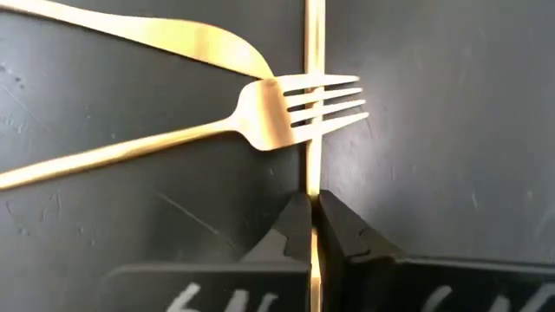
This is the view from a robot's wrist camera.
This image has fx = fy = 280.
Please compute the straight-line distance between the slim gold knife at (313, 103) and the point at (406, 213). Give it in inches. 2.2 inches.
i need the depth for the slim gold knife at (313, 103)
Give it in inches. 4.0 inches.
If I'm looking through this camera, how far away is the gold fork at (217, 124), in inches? 3.9 inches.
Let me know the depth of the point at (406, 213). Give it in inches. 4.2 inches.
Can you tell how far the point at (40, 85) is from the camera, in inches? 3.8 inches.
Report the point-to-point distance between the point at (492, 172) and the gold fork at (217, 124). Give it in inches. 4.3 inches.
